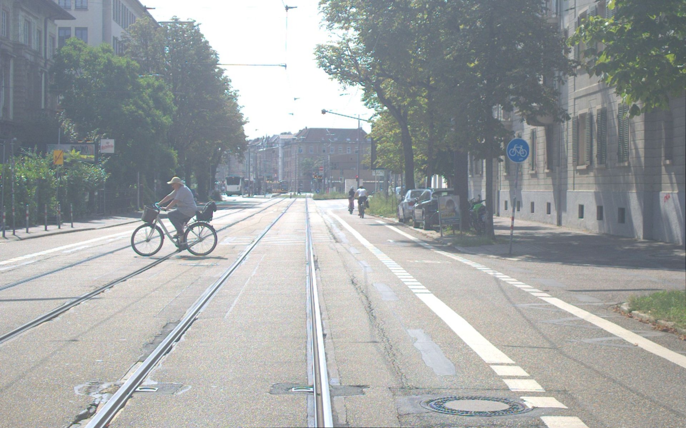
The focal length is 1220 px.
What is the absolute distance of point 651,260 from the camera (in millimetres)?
27091

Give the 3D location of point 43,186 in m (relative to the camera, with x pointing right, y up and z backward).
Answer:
(-11.69, 0.91, -48.05)

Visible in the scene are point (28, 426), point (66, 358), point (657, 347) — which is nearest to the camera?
point (28, 426)

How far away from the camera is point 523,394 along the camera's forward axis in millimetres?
9216

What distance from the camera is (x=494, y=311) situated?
15.3m

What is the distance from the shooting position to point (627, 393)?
9393 millimetres

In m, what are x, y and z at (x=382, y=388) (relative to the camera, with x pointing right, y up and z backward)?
(0.32, -1.36, -9.37)

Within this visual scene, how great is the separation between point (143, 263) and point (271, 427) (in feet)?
52.2

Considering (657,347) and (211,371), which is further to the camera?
(657,347)

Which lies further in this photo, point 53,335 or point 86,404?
point 53,335

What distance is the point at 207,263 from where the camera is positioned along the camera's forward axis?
2359cm

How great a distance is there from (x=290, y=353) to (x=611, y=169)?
2822 cm

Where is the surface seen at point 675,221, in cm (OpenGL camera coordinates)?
(868, -30, -3171)

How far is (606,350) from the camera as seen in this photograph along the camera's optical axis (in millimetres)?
11957

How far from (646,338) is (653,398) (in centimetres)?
397

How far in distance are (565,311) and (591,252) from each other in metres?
14.5

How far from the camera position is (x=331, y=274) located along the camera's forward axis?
21.2 metres

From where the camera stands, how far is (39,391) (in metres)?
8.91

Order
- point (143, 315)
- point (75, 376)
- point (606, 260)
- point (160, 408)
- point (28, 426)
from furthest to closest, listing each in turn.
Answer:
point (606, 260)
point (143, 315)
point (75, 376)
point (160, 408)
point (28, 426)

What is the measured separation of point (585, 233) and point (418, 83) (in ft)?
23.9

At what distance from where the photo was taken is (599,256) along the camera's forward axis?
2849 centimetres

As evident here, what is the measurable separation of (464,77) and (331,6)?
9347mm

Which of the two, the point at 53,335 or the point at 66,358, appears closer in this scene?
the point at 66,358
